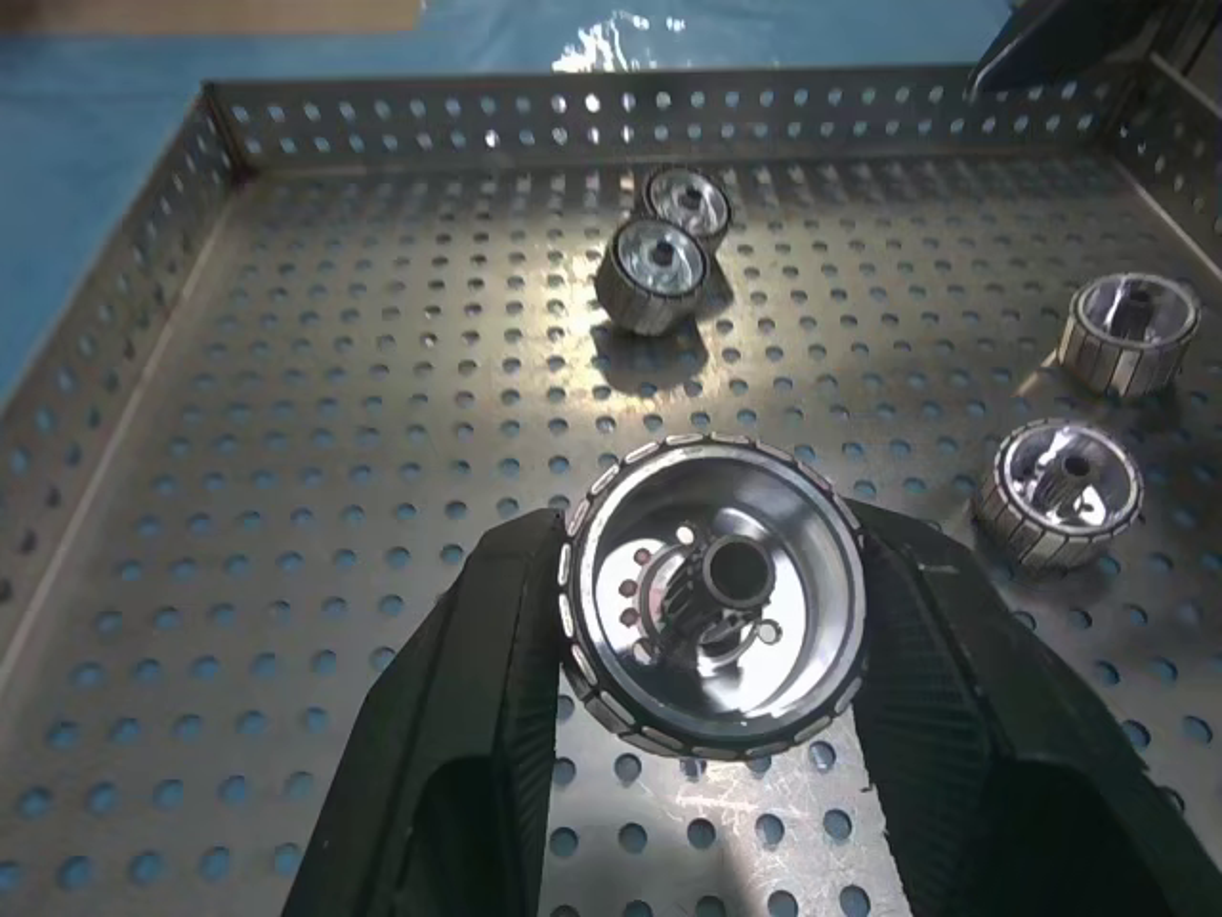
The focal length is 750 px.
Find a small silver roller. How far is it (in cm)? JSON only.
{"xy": [680, 195], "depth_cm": 25.4}
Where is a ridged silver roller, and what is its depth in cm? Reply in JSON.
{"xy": [1131, 325], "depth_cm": 22.7}
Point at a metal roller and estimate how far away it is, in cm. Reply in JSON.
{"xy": [652, 276], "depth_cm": 24.2}
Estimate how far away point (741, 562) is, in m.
0.09
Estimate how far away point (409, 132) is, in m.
0.31
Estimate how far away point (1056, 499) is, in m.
0.19
